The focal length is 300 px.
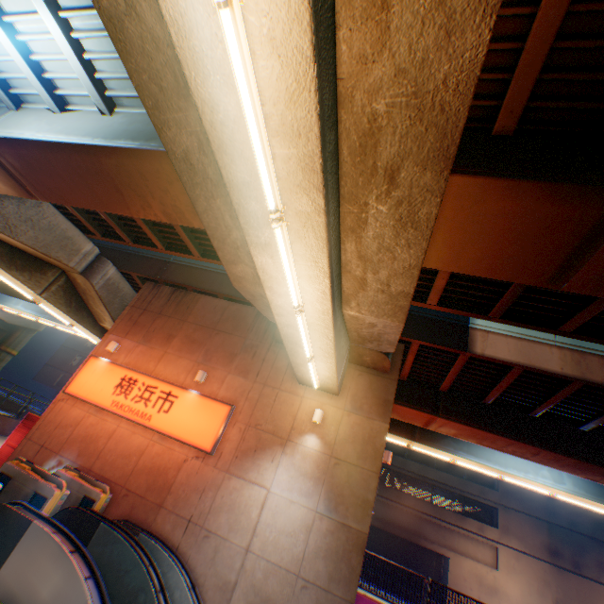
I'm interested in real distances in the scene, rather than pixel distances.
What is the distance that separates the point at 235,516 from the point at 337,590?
3.26 metres

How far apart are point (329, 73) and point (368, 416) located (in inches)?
372

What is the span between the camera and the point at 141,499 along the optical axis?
30.9ft

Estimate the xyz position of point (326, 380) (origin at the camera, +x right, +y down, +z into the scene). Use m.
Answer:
(0.77, 2.53, 9.70)

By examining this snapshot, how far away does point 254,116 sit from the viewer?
3342 millimetres

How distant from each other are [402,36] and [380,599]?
22928 millimetres

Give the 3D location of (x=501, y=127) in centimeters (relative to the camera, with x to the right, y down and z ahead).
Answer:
(326, -284, 493)

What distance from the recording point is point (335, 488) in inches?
353

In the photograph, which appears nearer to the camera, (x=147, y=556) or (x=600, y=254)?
(x=600, y=254)

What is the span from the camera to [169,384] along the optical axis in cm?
1133

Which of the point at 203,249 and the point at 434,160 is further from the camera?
the point at 203,249

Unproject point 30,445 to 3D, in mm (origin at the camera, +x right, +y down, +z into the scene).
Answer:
(-9728, 5160, 10828)

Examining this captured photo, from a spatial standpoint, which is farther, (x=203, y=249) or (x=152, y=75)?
(x=203, y=249)

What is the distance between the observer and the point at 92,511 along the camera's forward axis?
7.51 m

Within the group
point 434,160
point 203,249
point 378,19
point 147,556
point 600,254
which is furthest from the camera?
point 203,249

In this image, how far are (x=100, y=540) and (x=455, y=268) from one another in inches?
386

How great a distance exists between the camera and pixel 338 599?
762cm

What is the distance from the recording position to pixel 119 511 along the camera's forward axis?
930 cm

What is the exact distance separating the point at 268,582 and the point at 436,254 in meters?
9.27

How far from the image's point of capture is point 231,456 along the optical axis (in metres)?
9.83

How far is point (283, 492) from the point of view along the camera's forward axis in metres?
9.09

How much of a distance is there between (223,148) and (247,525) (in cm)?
973

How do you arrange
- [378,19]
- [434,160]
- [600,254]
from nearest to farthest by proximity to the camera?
[378,19] < [434,160] < [600,254]
